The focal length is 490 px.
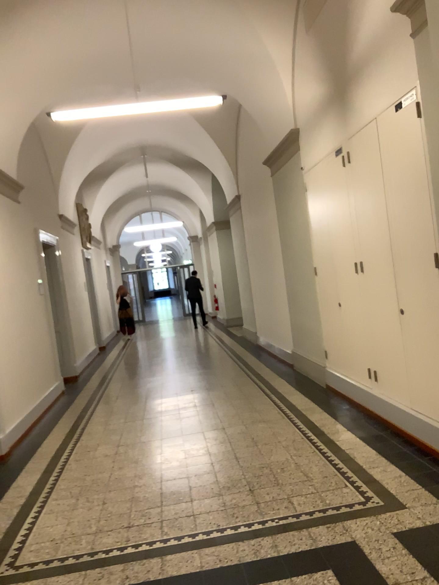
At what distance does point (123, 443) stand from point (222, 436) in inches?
36.6

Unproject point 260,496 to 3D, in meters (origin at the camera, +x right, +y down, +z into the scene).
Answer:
(0.26, 1.32, 3.19)

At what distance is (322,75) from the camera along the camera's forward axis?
461cm

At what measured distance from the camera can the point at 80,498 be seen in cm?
349

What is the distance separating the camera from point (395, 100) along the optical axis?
338cm

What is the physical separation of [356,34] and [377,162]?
103 centimetres

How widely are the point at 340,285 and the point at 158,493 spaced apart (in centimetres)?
267

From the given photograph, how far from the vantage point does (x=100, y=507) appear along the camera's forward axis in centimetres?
331

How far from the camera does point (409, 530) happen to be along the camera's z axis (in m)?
2.60

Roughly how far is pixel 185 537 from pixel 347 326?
9.06 feet

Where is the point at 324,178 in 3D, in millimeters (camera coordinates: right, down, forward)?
(1055, -1139, 4996)

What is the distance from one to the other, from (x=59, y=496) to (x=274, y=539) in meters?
1.73

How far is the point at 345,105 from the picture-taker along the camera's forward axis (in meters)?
4.27

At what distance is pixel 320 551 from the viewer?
8.18 feet

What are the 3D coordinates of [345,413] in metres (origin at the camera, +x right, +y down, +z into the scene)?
(1.17, 1.15, 4.62)

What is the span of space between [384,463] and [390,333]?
1020mm

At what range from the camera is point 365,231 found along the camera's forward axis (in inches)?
165

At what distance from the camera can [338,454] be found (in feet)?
12.1
